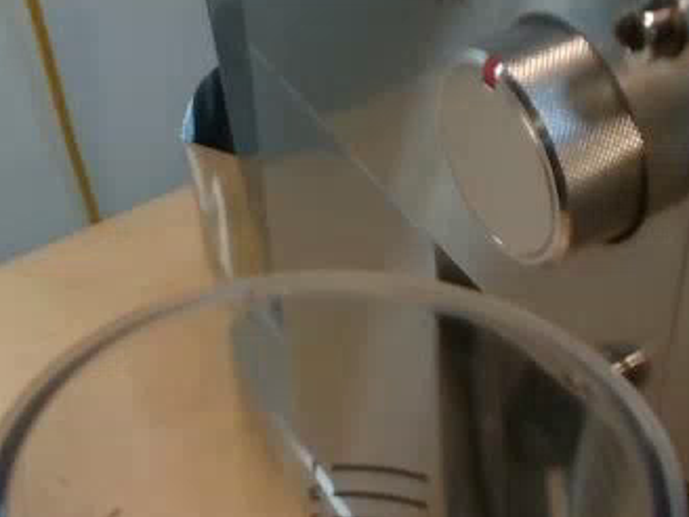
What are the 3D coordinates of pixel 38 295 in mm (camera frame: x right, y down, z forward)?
(-140, 17, 578)

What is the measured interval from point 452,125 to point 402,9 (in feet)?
0.133

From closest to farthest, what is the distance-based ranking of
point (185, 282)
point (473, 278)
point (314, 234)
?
1. point (473, 278)
2. point (314, 234)
3. point (185, 282)

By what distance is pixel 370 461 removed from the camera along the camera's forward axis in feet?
0.409

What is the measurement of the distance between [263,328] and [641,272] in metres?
0.105

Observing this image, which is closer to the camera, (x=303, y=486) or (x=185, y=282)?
(x=303, y=486)

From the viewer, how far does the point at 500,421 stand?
11.6 cm

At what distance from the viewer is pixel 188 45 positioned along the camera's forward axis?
1.037 metres

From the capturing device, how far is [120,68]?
101.5 cm

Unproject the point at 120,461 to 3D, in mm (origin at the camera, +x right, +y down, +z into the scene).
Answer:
(-21, 19, 119)

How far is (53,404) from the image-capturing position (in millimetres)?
112

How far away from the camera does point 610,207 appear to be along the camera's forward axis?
0.198 m

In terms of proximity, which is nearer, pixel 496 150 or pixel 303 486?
pixel 303 486

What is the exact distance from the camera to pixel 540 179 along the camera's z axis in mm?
197

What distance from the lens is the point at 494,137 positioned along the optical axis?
0.205 metres

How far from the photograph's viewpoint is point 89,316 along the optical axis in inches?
22.23

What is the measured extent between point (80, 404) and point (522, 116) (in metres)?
0.102

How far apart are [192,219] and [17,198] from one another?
0.478 meters

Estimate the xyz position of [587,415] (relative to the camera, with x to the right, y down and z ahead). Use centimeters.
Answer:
(2.1, 1.3, 10.9)

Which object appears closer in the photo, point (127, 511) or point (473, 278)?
point (127, 511)

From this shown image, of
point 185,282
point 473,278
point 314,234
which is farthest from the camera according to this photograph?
point 185,282

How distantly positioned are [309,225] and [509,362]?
0.779 ft

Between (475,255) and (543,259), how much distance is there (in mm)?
54
